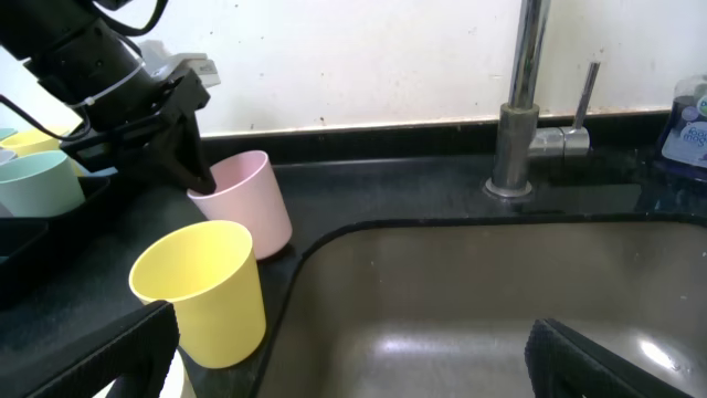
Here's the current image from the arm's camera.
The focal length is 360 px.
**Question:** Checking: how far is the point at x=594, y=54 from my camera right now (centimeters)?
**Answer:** 42.1 centimeters

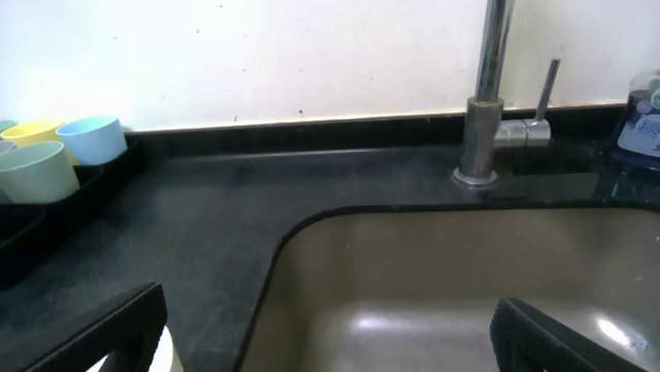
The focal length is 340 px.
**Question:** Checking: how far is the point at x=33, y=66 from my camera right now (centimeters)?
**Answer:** 48.6 centimeters

